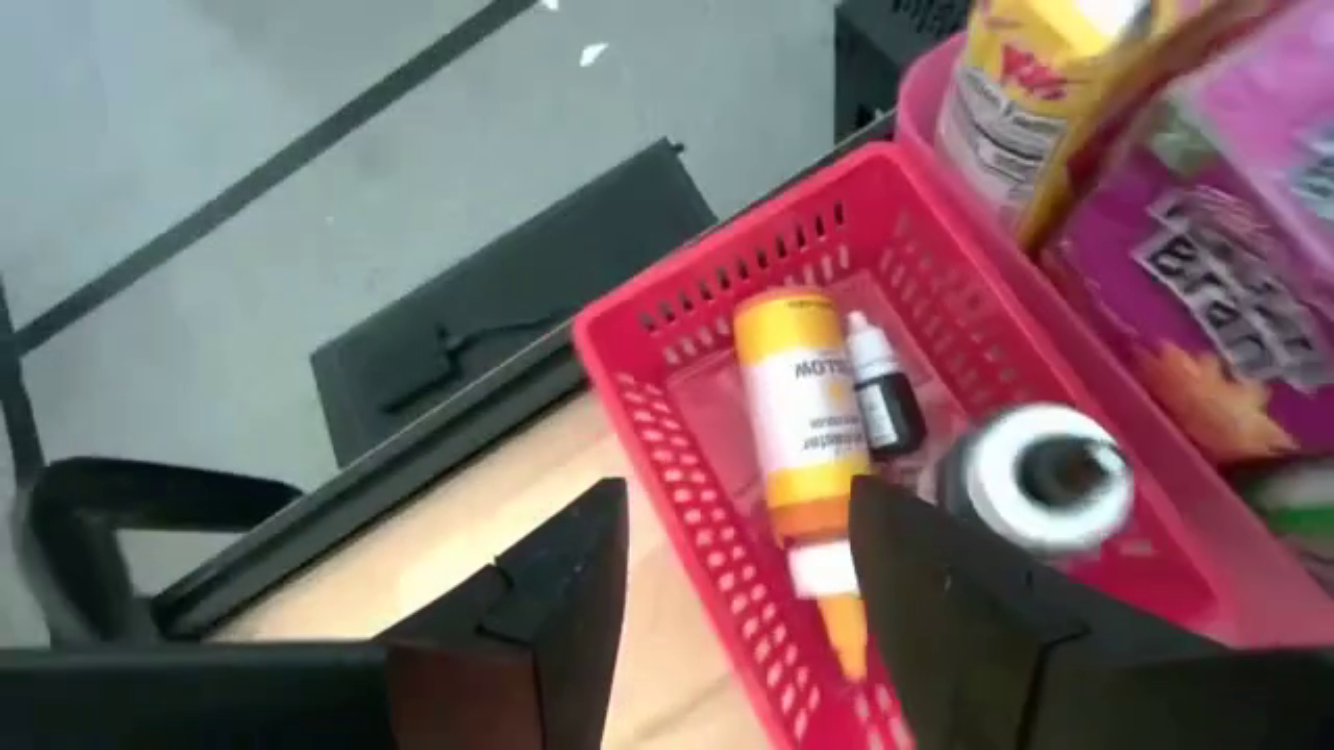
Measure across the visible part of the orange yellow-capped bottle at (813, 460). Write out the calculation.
Physical span ≈ 12.0 cm
Endpoints: (780, 288), (857, 679)
Span in the image = sqrt((857 - 780)^2 + (679 - 288)^2) = 399 px
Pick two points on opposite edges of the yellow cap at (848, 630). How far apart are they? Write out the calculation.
Physical span ≈ 2.6 cm
Endpoints: (838, 597), (863, 679)
Span in the image = sqrt((863 - 838)^2 + (679 - 597)^2) = 86 px
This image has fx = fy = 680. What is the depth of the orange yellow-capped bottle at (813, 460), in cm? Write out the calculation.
Distance from the camera = focal length * physical span / span in the image = 680 * 12.0 / 399 = 20.5 cm
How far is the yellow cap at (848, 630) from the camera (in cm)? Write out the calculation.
Distance from the camera = focal length * physical span / span in the image = 680 * 2.6 / 86 = 20.6 cm
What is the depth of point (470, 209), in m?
1.27
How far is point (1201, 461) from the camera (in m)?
0.15
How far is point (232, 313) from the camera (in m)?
1.34
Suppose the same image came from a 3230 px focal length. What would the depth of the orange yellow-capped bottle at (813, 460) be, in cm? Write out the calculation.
Distance from the camera = focal length * physical span / span in the image = 3230 * 12.0 / 399 = 97.1 cm
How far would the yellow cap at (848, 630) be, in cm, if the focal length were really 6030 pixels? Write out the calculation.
Distance from the camera = focal length * physical span / span in the image = 6030 * 2.6 / 86 = 182.3 cm
